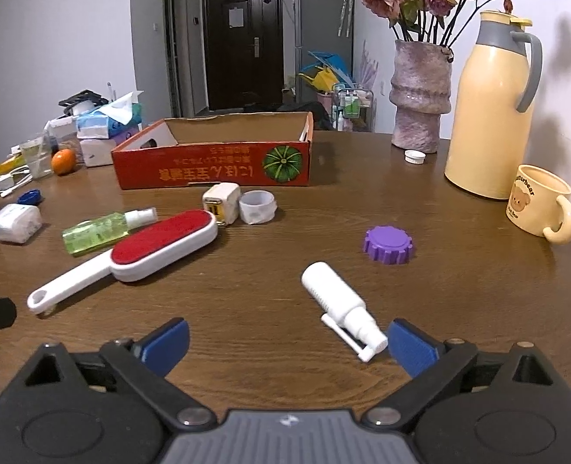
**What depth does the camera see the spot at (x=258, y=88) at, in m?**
4.569 m.

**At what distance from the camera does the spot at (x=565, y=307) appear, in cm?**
24.7 cm.

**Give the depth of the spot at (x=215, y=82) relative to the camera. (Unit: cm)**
450.7 cm.

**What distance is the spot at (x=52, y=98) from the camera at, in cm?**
244.1 cm.

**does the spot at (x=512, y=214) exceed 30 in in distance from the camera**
No.

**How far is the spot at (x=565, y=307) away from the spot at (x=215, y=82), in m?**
5.074 m.

